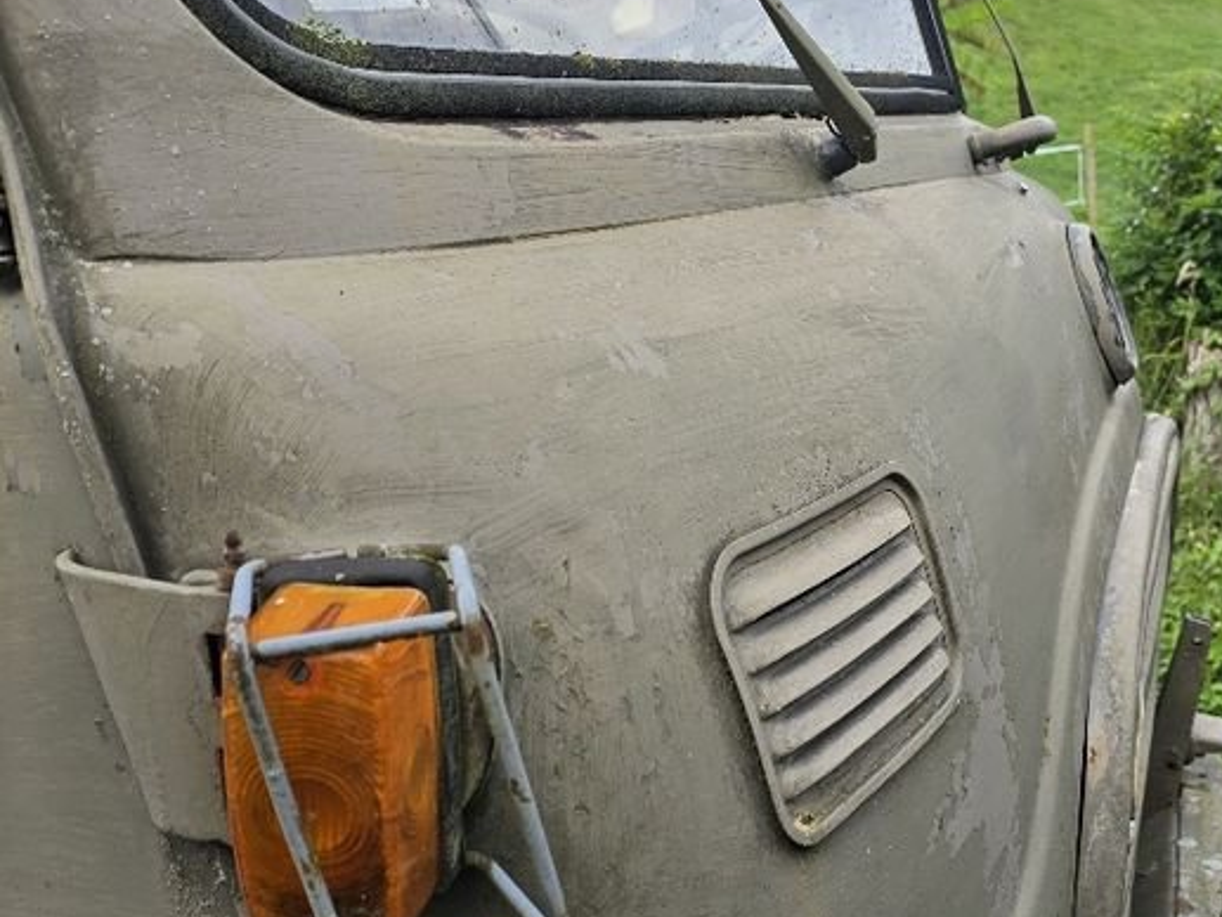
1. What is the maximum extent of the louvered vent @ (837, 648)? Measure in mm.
168 millimetres.
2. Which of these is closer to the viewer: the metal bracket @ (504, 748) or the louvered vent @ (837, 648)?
The metal bracket.
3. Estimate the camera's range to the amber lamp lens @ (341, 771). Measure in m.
0.747 metres.
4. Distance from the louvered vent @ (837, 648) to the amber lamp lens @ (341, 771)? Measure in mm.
293 millimetres.
